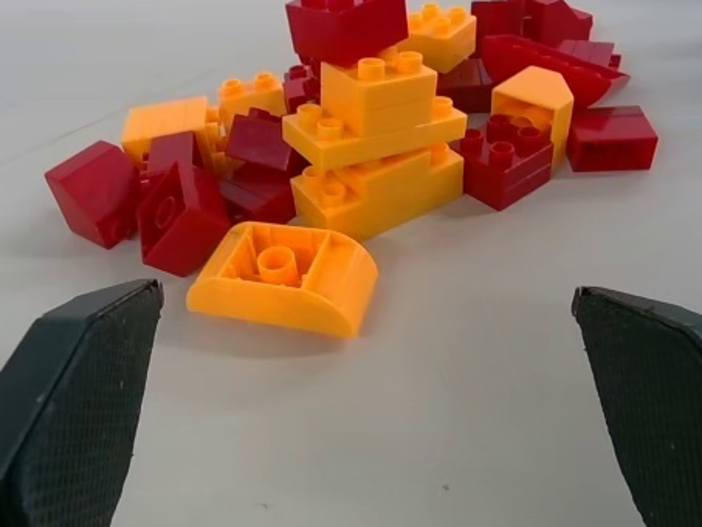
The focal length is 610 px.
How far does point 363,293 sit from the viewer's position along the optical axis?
0.191 meters

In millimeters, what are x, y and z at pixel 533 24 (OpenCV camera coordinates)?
(87, -114, 294)

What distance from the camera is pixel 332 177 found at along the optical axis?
0.212m

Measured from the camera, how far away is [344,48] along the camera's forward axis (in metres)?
0.190

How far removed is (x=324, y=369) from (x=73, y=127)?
0.232m

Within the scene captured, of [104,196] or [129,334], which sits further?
[104,196]

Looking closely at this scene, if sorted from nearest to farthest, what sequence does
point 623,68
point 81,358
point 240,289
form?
point 81,358, point 240,289, point 623,68

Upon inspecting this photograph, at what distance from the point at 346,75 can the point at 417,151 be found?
38 millimetres

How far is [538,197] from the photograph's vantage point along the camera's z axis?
0.765 feet

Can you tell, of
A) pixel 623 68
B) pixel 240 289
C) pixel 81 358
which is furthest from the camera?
pixel 623 68

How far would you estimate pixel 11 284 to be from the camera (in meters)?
0.223

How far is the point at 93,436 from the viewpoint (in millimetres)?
71

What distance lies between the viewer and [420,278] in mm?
204

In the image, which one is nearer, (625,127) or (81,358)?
(81,358)

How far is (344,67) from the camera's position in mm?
195

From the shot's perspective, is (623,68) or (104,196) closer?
(104,196)

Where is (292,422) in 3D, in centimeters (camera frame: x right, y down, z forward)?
(-1.6, 4.2, 16.2)

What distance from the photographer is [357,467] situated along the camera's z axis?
151 millimetres

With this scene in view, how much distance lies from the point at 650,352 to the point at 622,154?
172mm

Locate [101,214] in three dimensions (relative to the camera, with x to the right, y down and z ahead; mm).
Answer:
(-92, -18, 222)

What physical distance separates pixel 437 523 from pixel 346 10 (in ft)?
0.480

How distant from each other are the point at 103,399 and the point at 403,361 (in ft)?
0.369

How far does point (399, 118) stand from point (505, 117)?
53 millimetres
